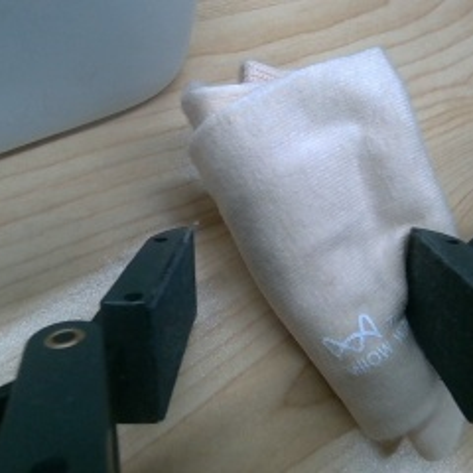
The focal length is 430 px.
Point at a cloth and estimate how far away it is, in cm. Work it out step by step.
Position in the image: (316, 178)
Edges: (265, 295), (450, 213)
Apparent span = sqrt((450 - 265)**2 + (295 - 213)**2) = 202 px
Real span ~ 4.6 cm
Distance from the camera = focal length * real span / apparent span = 430 * 4.6 / 202 = 9.8 cm
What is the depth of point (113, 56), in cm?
10.8
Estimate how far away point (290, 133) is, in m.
0.095
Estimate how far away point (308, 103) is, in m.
0.097
